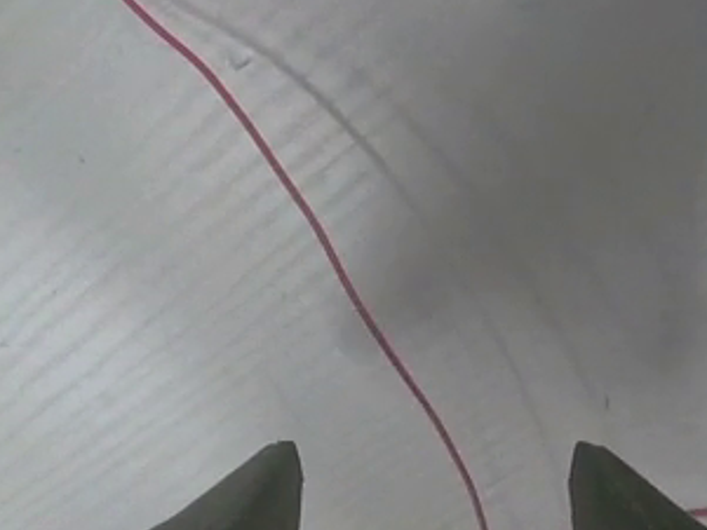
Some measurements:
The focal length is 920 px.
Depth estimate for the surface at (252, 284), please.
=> Looks like 17.3 centimeters.
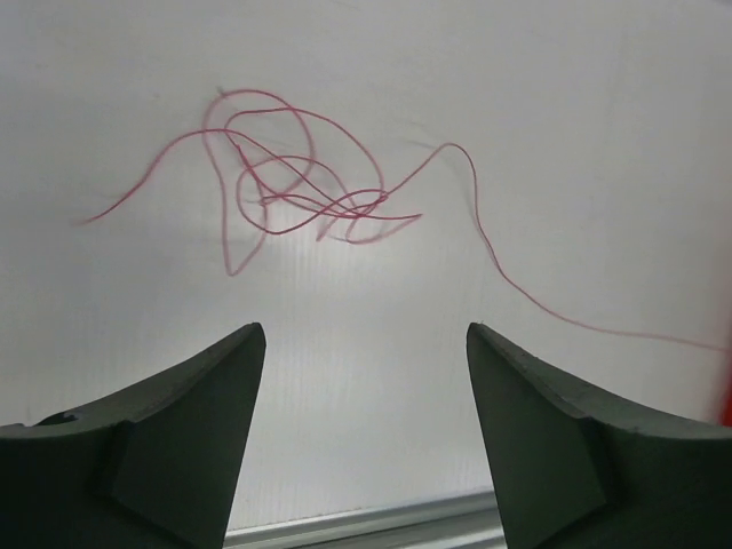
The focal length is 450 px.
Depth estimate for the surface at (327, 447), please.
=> Looks like 30.9 centimeters.
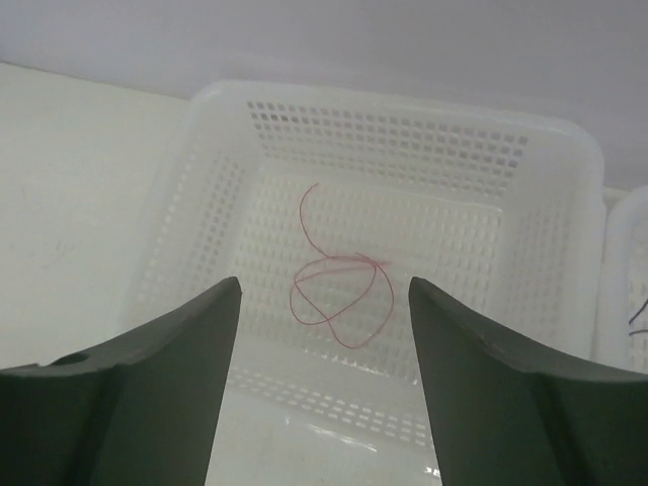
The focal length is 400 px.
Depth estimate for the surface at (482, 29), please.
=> Looks like 26.8 centimeters.
